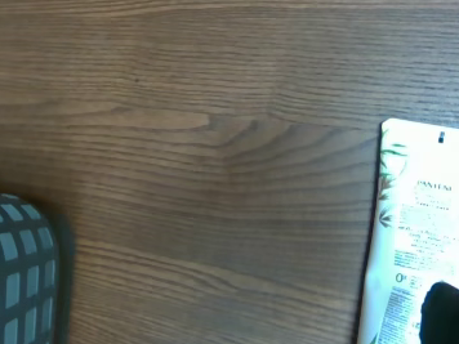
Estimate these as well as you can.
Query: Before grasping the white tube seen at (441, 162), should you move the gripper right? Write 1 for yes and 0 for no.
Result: 1
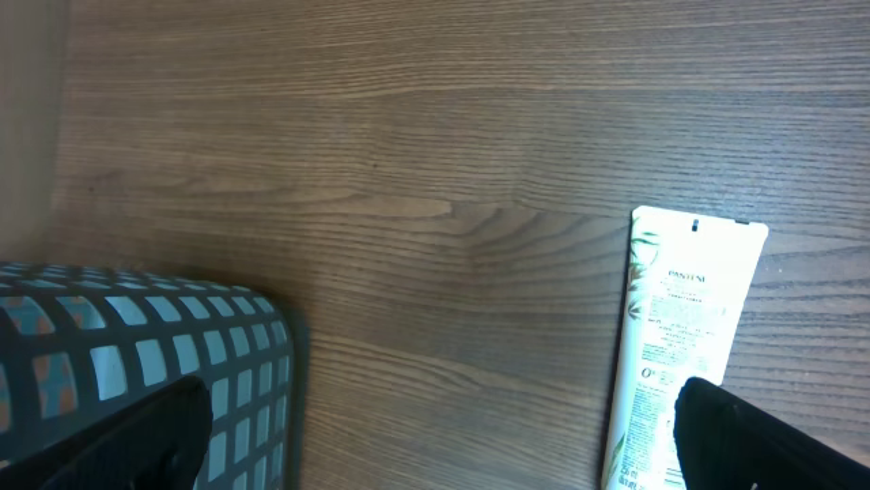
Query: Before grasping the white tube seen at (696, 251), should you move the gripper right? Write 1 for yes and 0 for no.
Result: 1
